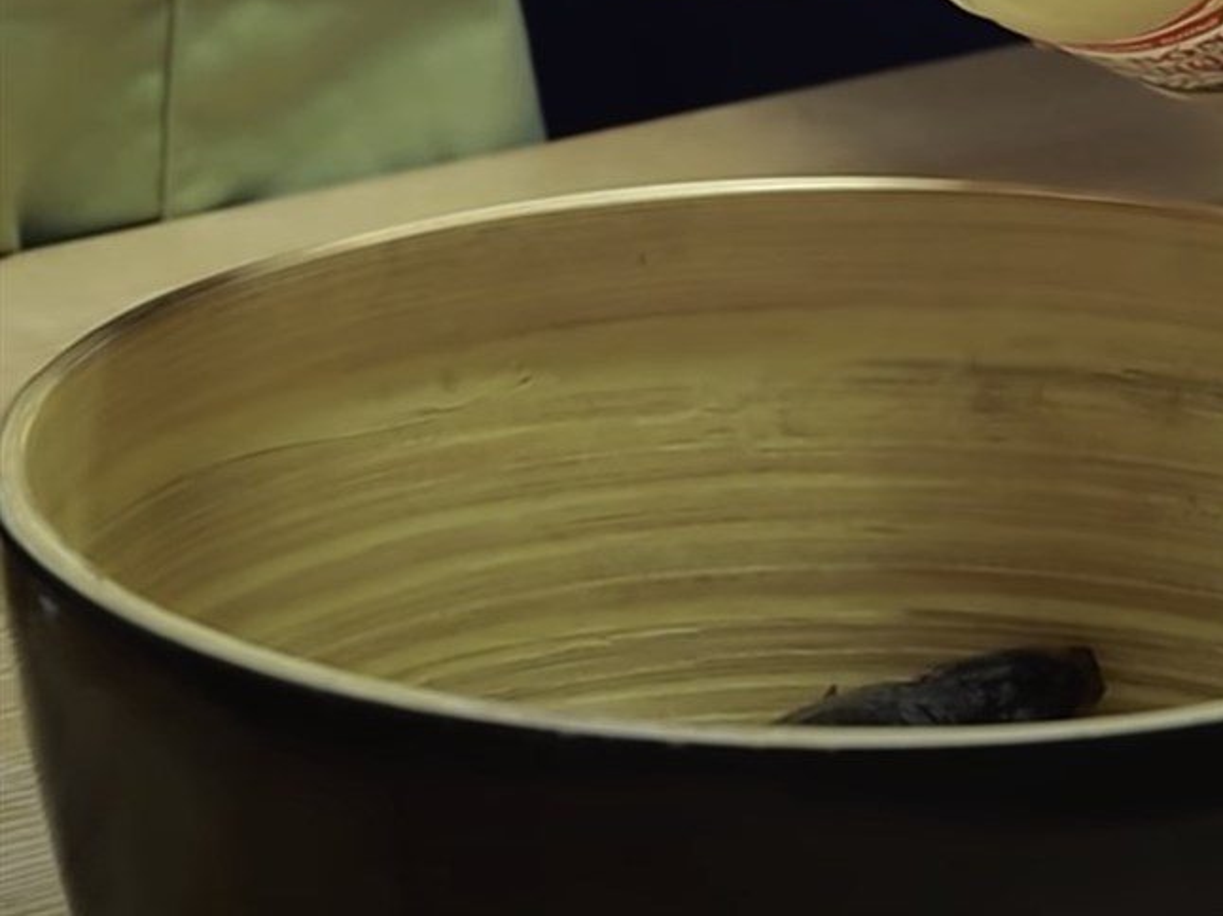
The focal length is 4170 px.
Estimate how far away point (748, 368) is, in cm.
69.4
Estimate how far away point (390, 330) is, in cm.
66.4
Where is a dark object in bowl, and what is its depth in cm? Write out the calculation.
Pixel: (970, 693)
Edges: (780, 720), (1102, 678)
Apparent size = √((1102 − 780)² + (720 − 678)²) = 325 px
Physical size ≈ 5.3 cm
Depth = focal length × physical size ÷ apparent size = 4170 × 5.3 ÷ 325 = 68.0 cm
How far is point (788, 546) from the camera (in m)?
0.699
